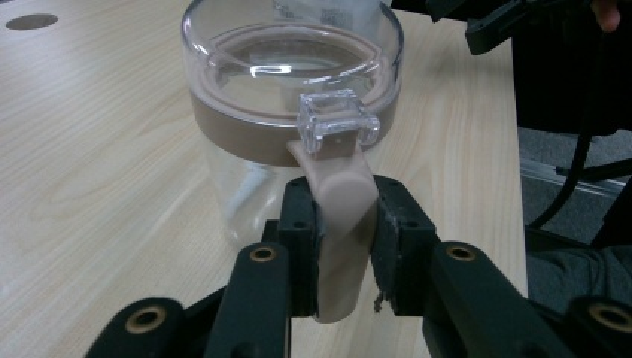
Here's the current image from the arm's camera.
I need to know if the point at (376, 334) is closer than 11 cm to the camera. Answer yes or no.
No
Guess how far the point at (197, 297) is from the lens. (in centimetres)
15.2 cm
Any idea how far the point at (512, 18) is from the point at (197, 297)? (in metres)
0.304 m
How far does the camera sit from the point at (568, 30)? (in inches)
11.7 in
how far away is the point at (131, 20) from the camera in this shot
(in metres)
0.382 m
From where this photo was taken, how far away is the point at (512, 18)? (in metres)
0.260 m
